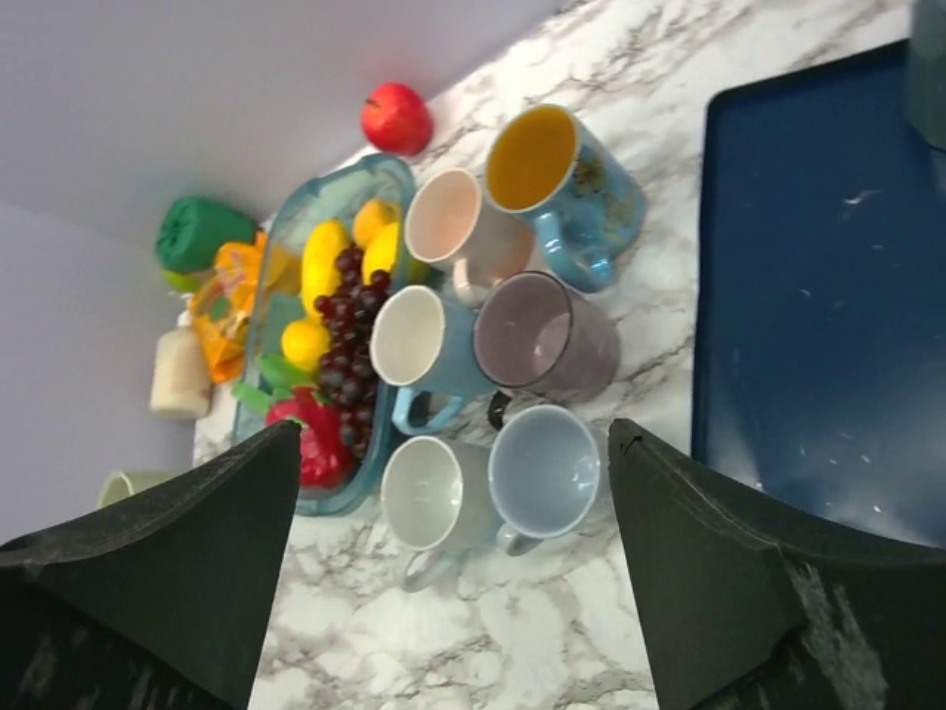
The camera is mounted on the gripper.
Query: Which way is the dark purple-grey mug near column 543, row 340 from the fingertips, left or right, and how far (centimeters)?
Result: 6.6 cm right
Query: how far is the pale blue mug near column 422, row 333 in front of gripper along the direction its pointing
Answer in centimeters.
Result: about 25.1 cm
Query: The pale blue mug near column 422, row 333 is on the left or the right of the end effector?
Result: left
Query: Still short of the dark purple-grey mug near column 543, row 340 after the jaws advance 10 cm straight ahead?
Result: yes
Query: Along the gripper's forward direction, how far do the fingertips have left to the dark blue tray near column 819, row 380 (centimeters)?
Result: about 14.7 cm
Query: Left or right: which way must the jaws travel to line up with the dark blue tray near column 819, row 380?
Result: right
